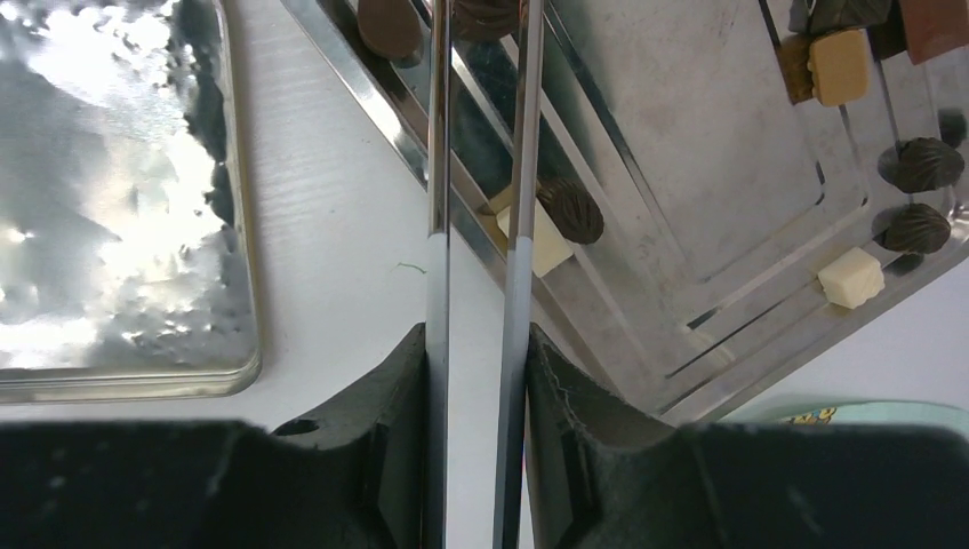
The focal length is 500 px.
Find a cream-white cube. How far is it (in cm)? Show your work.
Pixel: (853, 277)
Opposite edges: (839, 259), (866, 299)
Size in the image = √((866 - 839)² + (299 - 259)²) = 48 px
Real size ≈ 2.7 cm
Depth = focal length · real size / size in the image = 500 · 2.7 / 48 = 28.1 cm
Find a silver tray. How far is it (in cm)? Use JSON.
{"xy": [129, 302], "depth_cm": 21.9}
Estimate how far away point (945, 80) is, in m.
0.251
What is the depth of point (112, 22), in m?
0.180
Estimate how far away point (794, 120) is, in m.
0.246
